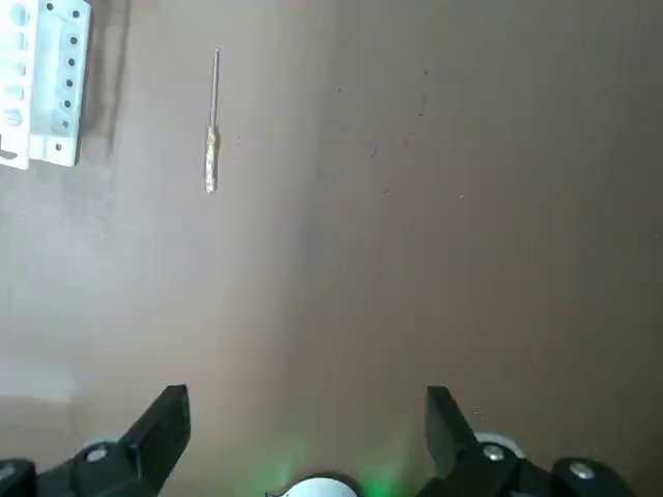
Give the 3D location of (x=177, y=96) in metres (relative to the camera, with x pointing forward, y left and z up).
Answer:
(0.560, 0.218, 0.216)

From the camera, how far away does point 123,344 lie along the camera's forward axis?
2.115 ft

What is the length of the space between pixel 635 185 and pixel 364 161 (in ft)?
1.327

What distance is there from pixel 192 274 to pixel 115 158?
0.660ft

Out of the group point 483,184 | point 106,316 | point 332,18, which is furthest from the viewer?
point 106,316

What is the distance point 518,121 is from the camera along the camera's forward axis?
0.568 m

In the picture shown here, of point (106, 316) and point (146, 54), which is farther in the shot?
point (106, 316)

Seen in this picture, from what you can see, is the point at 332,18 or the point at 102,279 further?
the point at 102,279

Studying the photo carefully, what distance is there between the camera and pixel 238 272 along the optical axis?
61.8 cm

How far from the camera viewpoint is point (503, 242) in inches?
23.91

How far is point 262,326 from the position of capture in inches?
25.09

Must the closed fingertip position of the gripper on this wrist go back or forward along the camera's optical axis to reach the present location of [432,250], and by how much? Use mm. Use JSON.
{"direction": "forward", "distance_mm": 454}

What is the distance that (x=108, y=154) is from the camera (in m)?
0.577

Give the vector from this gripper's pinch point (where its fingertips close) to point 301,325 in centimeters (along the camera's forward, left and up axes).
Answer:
(48.2, 4.0, -6.5)

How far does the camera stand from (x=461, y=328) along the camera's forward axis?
63.8 cm

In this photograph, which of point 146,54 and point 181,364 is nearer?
point 146,54

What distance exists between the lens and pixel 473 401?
668 mm

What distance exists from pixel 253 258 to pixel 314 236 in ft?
0.326

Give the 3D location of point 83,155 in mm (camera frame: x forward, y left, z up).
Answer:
(578, 362, 137)

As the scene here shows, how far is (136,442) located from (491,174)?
1.903ft

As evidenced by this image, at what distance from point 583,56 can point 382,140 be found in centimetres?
29.7

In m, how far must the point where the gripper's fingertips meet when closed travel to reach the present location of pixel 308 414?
0.564

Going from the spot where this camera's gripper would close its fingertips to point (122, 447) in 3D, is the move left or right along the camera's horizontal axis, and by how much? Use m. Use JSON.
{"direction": "left", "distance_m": 0.046}

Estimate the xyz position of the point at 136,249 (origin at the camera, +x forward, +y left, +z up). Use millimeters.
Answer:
(609, 300, 2)

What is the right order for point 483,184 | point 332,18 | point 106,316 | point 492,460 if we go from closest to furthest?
point 492,460 → point 332,18 → point 483,184 → point 106,316

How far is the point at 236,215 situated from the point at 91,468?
52.5 centimetres

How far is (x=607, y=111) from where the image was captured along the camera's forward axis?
22.25 inches
